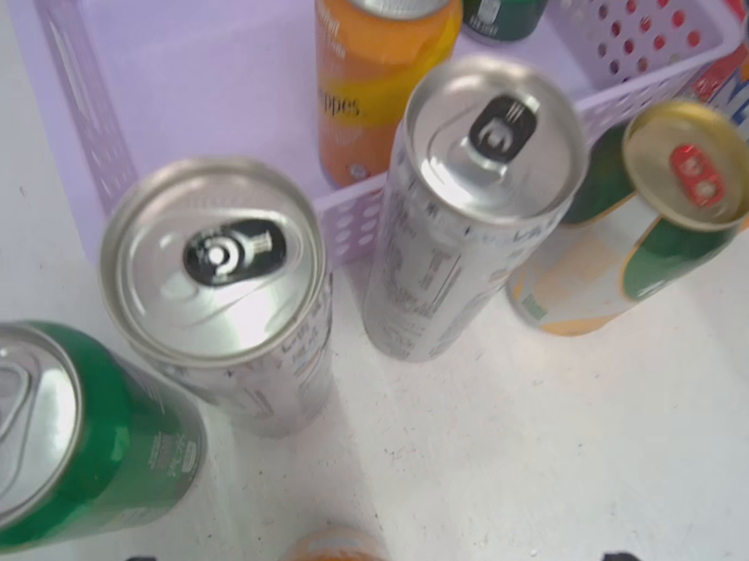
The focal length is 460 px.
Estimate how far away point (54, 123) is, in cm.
19.3
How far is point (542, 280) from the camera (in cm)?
23.6
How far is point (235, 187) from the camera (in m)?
0.126
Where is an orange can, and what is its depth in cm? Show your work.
Position in the image: (388, 9)
Edges: (317, 49), (453, 46)
Size in the image = √((453 - 317)² + (49 - 46)²) = 136 px
True size ≈ 6.1 cm
Depth = focal length · true size / size in the image = 460 · 6.1 / 136 = 20.6 cm
